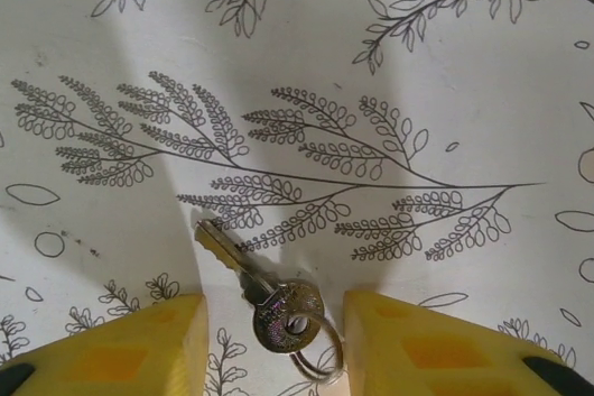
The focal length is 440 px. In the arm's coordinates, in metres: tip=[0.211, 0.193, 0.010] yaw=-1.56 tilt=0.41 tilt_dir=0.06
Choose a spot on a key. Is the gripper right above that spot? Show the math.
Key: pixel (265, 284)
Where the gripper would land: (275, 313)
Offset right in the image ~ -0.002 m
Offset up in the image ~ 0.007 m
Image right, in the arm's axes = (cos(yaw), sin(yaw)) = (cos(-1.56), sin(-1.56)) = (0.011, -1.000)
Image up, in the arm's axes = (-sin(yaw), cos(yaw)) = (1.000, 0.011)
Move = offset right * image right + offset up * image up = -0.002 * (0.011, -1.000) + 0.007 * (1.000, 0.011) = (0.007, 0.002) m
Target = tip + move = (0.211, 0.193) + (0.007, 0.002) = (0.218, 0.195) m
Distance to move = sqrt(0.007**2 + 0.002**2) = 0.007 m
Lined up (within 0.02 m)? 0.007 < 0.02, so yes
